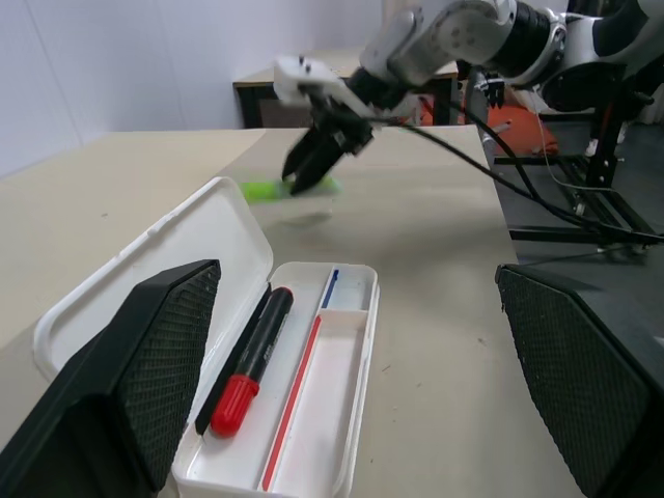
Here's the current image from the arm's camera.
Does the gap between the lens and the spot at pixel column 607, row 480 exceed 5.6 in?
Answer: no
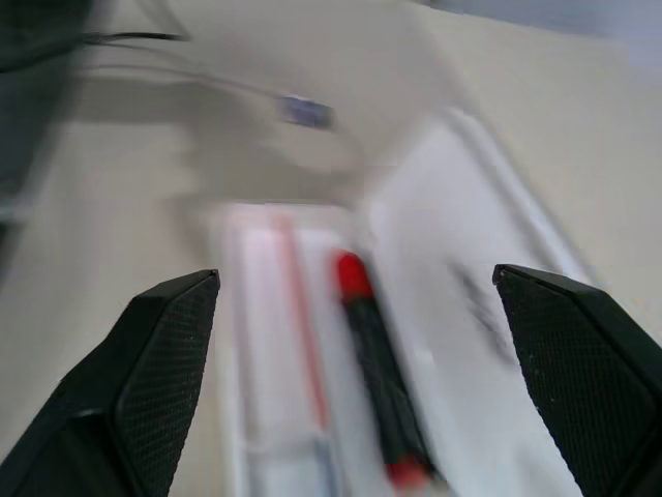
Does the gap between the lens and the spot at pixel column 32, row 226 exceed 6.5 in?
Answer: yes
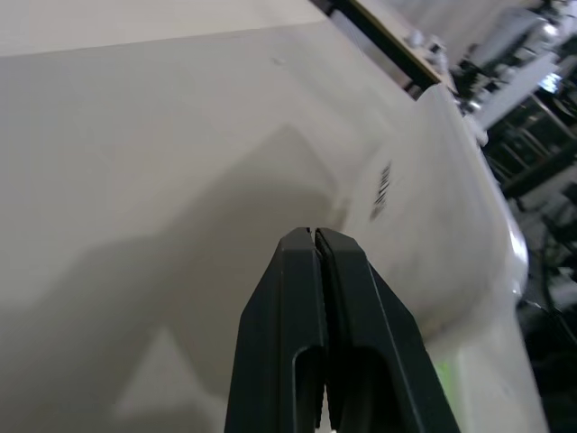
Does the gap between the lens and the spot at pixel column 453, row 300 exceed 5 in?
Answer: no
